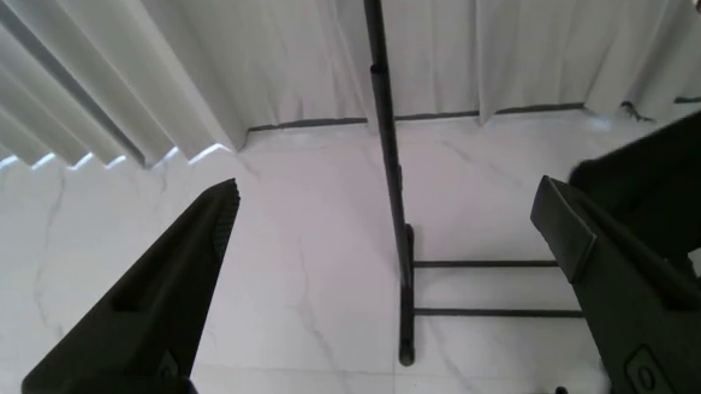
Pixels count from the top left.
Operator: depth from camera for point (212, 363)
[A] 1.58 m
[B] 1.10 m
Robot: B
Operator: depth from camera for point (192, 17)
[A] 5.81 m
[B] 2.66 m
[C] 0.56 m
[D] 1.22 m
Robot: D
Operator: depth from camera for point (156, 69)
[A] 1.31 m
[B] 3.46 m
[C] 2.13 m
Robot: A
Operator: depth from camera for point (360, 82)
[A] 1.33 m
[B] 0.92 m
Robot: A
Operator: depth from camera for point (27, 169)
[A] 1.09 m
[B] 0.44 m
[C] 0.69 m
[D] 1.71 m
Robot: D
